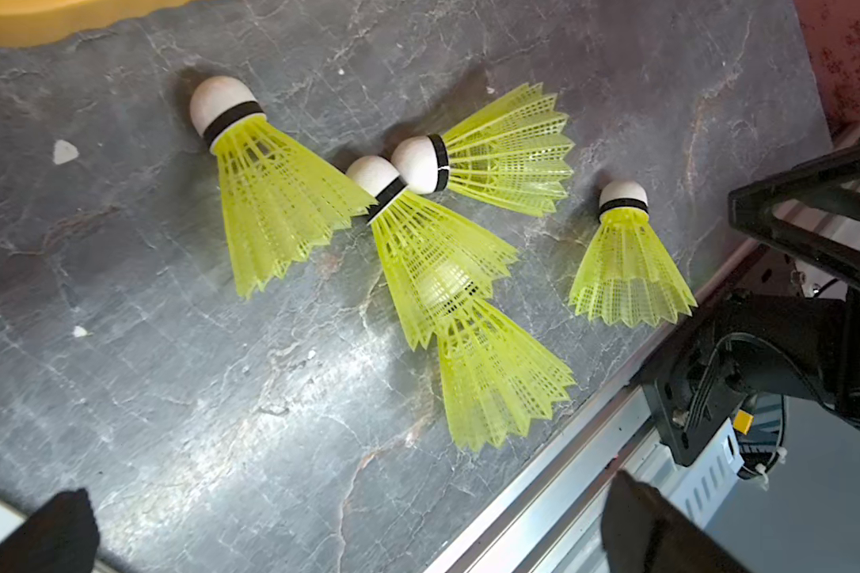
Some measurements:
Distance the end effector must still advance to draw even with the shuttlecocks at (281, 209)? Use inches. 4.4 in or so.
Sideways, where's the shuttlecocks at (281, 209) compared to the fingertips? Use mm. From here, 25 mm to the left.
